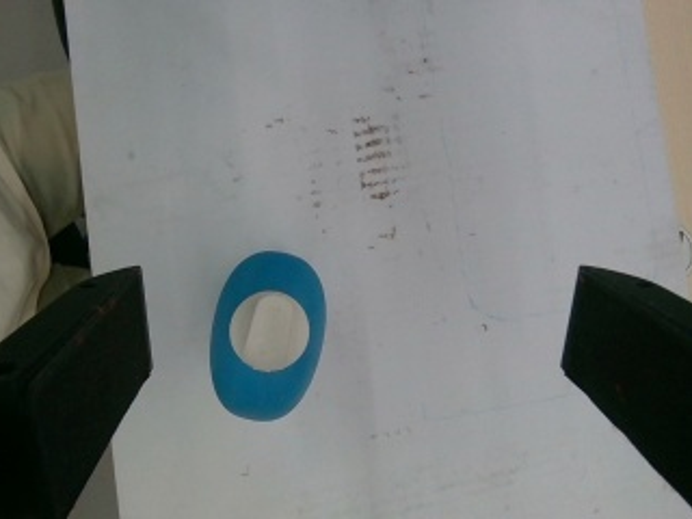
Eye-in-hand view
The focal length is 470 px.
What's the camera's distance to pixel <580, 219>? Its depth is about 417 millimetres.
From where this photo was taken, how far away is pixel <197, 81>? 379 millimetres from the camera.
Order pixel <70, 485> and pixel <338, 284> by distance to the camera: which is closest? That would be pixel <70, 485>.
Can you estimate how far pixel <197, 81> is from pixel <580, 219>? They're about 343 millimetres apart.
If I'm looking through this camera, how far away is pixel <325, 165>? It's 388 millimetres away.
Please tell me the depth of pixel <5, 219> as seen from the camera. Roughly 445 millimetres from the viewpoint.
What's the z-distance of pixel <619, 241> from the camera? I'd say 421 millimetres.
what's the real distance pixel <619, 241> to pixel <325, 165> Around 261 millimetres.
